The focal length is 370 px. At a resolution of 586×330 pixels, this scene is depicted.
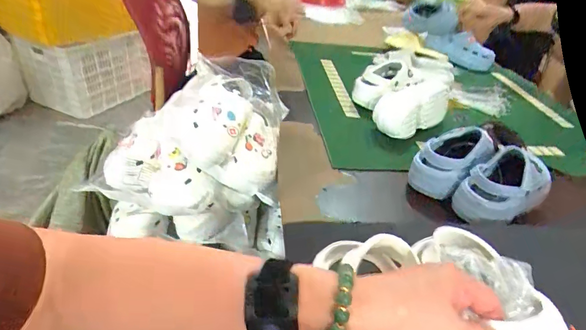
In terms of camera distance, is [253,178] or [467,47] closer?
[253,178]

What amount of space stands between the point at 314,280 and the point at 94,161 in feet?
2.135

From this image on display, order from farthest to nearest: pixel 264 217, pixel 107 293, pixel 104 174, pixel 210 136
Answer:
pixel 264 217 > pixel 104 174 > pixel 210 136 > pixel 107 293

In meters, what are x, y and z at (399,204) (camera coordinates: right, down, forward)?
(0.243, 0.089, 0.840)

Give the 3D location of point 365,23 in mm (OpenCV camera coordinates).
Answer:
(343, -669, 1742)

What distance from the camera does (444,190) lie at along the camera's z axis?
2.355 feet

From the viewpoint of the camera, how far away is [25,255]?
252 millimetres

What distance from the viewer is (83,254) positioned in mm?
279

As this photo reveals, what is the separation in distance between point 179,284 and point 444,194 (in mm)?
584

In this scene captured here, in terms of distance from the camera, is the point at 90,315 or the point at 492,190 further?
the point at 492,190

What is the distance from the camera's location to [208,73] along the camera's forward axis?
0.790 meters

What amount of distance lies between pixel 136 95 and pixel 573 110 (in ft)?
5.720

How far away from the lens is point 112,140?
0.727 metres

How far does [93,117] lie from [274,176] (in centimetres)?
137.5

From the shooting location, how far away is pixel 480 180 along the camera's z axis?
2.261ft

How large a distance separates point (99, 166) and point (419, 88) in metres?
0.759

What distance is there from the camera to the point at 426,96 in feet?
2.980

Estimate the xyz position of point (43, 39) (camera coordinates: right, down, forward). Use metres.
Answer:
(-1.035, -0.519, 1.531)

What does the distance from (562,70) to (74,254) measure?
2.362 meters

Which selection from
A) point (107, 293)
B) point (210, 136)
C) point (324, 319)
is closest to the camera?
point (324, 319)

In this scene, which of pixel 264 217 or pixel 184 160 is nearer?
pixel 184 160

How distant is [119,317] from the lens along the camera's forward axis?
0.276 meters

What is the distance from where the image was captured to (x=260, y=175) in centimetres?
70.3
